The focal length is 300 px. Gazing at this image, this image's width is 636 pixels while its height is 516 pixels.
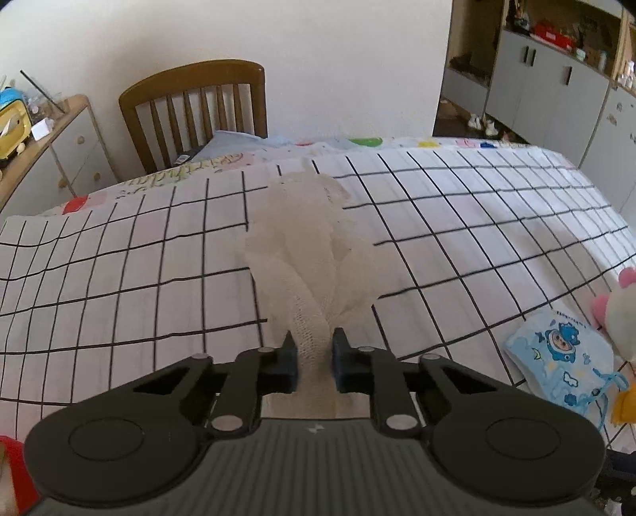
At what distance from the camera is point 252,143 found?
0.756 metres

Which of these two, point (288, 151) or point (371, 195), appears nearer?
point (371, 195)

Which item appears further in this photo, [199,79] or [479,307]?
[199,79]

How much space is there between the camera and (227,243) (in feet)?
0.772

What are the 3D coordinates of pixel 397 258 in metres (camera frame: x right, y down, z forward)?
(0.063, -0.004, 0.224)

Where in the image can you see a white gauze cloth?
[306,241]

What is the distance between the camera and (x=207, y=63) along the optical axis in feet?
2.057

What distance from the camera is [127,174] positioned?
877 mm

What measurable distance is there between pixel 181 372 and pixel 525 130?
2.469m

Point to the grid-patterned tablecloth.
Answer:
(119, 269)

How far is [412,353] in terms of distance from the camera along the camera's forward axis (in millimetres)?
175

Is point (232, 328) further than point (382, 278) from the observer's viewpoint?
No

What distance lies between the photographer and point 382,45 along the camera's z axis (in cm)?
79.4

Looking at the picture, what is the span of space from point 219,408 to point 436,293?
0.586 ft

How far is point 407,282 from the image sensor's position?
0.210m

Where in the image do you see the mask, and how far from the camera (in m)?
[557,353], 0.155 m

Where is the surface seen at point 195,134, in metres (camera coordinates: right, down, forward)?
(-0.371, -0.405, 0.809)

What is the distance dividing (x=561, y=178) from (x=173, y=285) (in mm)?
511

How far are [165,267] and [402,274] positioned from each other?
0.611 ft

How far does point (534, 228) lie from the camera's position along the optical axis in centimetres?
24.9
